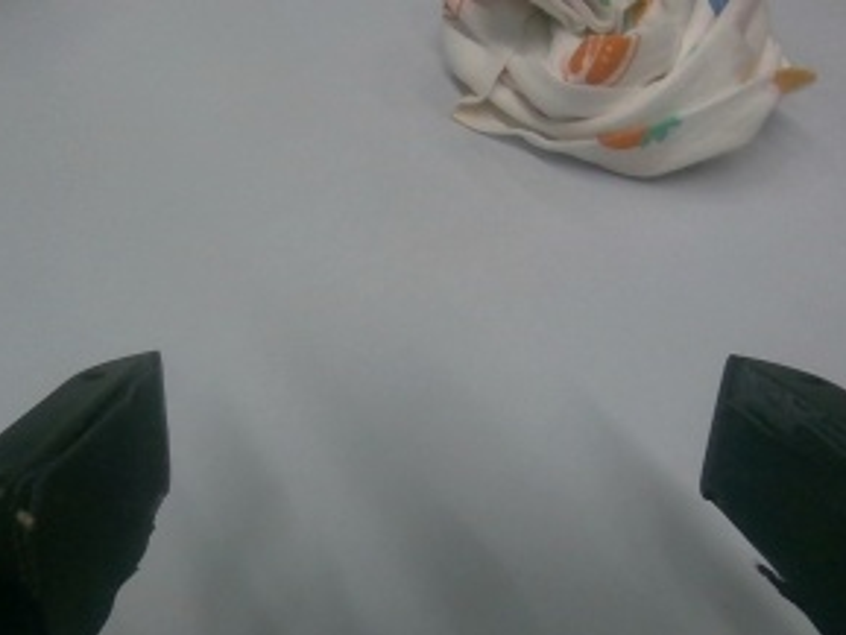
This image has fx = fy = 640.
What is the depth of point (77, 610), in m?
0.068
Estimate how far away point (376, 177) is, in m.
0.204
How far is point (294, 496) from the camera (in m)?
0.137
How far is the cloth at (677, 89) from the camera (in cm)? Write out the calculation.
True span: about 10.8 cm
Opposite edges: (466, 89), (797, 89)
Span in the image = 797 - 466 = 331 px
Depth = focal length * true span / span in the image = 640 * 10.8 / 331 = 20.9 cm
